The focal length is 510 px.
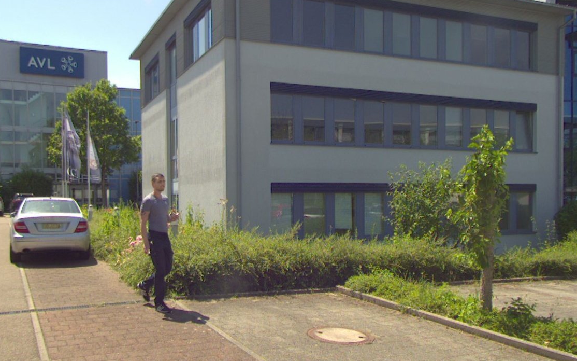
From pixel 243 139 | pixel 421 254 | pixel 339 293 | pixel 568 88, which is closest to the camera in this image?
pixel 339 293

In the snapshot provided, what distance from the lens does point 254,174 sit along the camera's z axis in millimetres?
16767

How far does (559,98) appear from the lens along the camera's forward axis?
23310 millimetres

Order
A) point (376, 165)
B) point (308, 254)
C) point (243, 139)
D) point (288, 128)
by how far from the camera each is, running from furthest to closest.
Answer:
point (376, 165) → point (288, 128) → point (243, 139) → point (308, 254)

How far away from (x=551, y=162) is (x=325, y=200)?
35.5ft

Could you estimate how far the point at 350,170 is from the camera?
18.5 m

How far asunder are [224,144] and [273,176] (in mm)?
1891

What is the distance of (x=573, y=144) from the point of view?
24767 mm

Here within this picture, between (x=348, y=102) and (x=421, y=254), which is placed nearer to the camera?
(x=421, y=254)

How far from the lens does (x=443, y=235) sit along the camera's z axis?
40.9ft

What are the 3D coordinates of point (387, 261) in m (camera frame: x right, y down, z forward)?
(1.73, 1.39, 9.33)

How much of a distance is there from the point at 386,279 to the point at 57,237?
6.83m

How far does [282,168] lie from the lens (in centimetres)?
1723

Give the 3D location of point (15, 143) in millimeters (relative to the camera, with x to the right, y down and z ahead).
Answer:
(-24263, -3213, 43378)

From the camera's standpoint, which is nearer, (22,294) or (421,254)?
(22,294)

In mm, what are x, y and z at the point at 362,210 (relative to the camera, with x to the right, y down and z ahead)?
(2605, 1037, 18854)

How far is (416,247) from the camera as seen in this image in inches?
377

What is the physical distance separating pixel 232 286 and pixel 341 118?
11538 mm

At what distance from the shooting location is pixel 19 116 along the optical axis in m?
45.5

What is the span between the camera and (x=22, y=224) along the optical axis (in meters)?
10.3

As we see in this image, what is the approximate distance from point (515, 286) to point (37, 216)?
9.51 metres

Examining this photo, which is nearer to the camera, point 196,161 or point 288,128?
point 288,128

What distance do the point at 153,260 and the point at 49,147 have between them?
116ft
